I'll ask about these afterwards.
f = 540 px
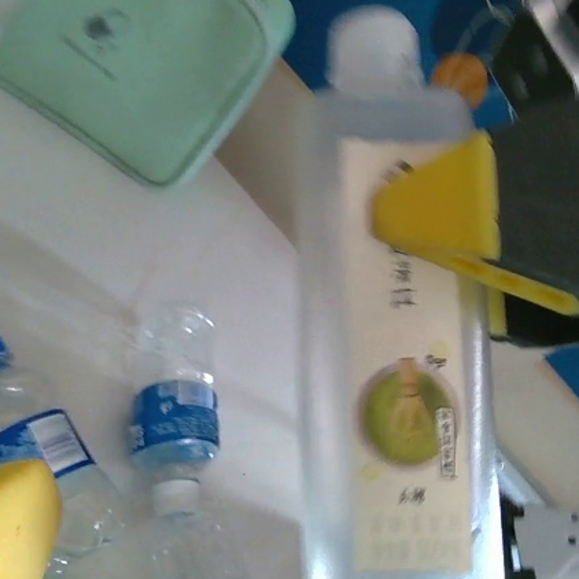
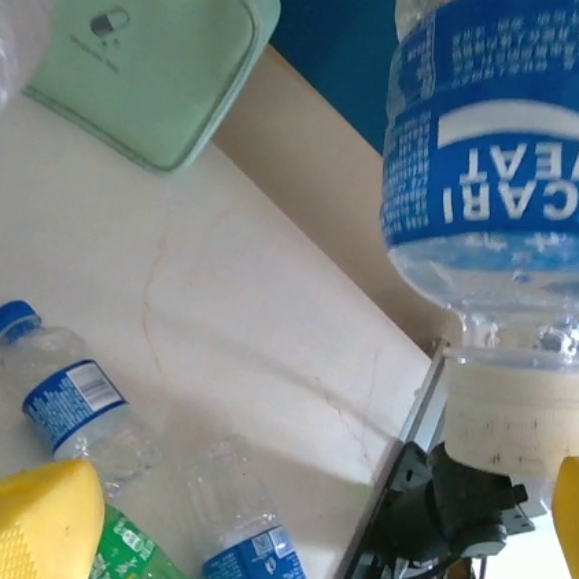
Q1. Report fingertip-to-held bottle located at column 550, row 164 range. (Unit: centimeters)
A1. Roughly 7.2 centimetres

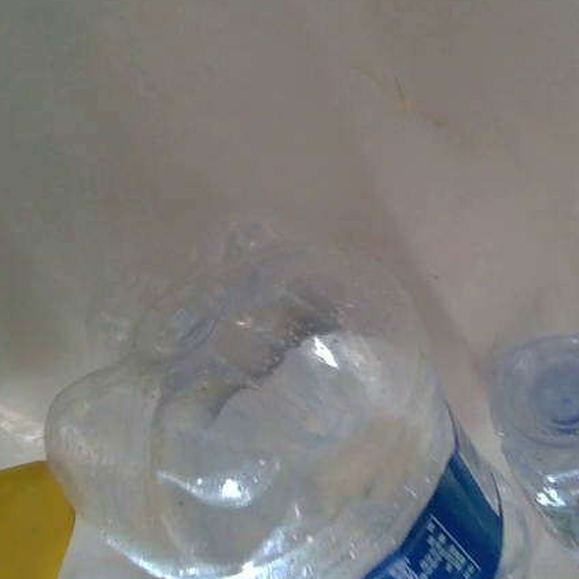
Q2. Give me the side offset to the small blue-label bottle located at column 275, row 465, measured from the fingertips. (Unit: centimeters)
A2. 0.9 centimetres to the left

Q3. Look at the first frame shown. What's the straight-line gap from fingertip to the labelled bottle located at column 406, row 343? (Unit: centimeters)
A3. Roughly 6.7 centimetres

